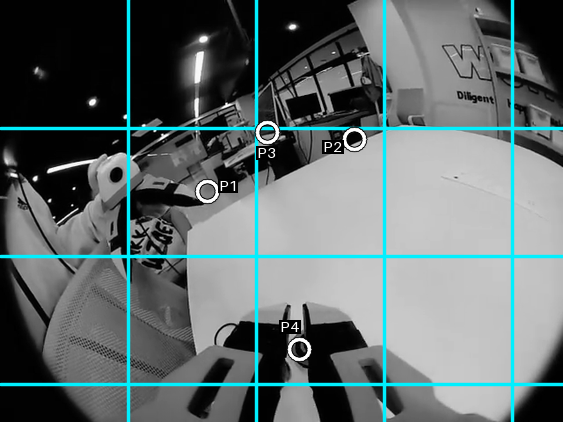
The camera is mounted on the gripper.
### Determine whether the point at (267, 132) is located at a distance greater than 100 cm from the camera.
no

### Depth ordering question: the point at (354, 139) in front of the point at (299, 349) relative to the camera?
no

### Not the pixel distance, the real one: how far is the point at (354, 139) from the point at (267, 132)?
about 168.5 cm

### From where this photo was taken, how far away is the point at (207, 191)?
about 400.8 cm

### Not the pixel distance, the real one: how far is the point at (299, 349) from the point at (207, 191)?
about 437.6 cm

